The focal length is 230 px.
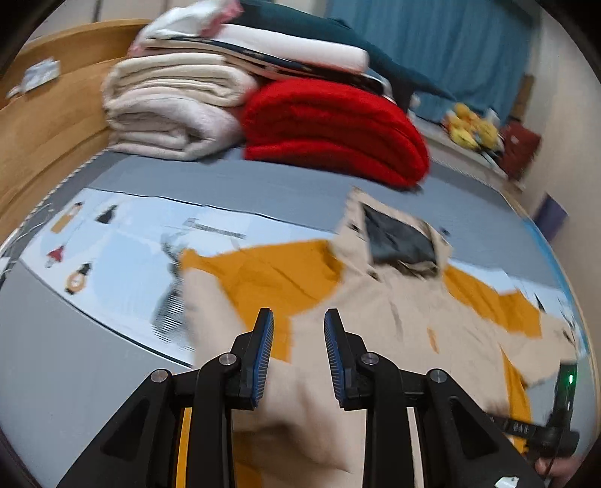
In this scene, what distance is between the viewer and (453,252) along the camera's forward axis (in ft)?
1.546

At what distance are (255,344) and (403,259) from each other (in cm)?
34.4

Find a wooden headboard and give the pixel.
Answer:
(49, 124)

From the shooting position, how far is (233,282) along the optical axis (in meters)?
0.320

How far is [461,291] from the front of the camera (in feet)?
1.235

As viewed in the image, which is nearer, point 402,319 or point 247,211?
point 402,319

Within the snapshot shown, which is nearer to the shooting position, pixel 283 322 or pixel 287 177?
pixel 283 322

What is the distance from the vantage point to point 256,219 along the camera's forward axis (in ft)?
1.461

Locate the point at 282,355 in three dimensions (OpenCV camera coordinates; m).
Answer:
(-0.020, 0.117, 0.251)

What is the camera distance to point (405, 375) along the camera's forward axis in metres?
0.069

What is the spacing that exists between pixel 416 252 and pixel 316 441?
327mm

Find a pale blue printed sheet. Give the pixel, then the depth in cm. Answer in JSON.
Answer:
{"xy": [124, 270], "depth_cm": 31.1}

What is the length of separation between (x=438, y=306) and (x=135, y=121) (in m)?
0.957

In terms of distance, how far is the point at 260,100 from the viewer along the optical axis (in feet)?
1.572

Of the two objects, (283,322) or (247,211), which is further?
(247,211)

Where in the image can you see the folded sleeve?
(225, 319)

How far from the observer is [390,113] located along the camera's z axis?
46.9 cm

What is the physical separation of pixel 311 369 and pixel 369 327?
103 mm

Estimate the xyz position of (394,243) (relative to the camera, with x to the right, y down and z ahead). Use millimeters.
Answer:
(165, -22, 374)

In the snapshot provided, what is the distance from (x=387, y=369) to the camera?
7.0cm
